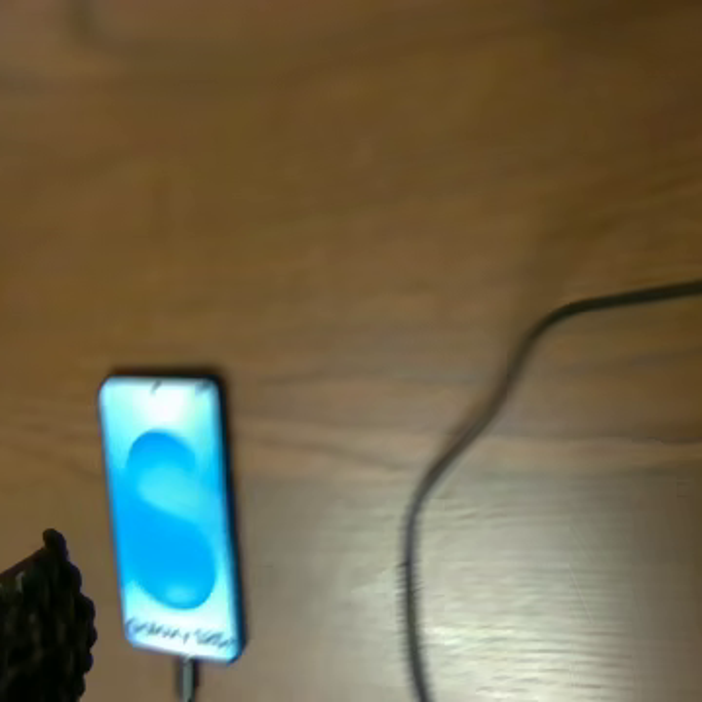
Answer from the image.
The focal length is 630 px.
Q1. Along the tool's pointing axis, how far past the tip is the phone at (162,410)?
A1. About 21.5 centimeters along the axis.

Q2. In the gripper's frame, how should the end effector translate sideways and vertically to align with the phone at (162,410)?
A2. The gripper should go 11.3 centimeters to the left and 9.6 centimeters down.

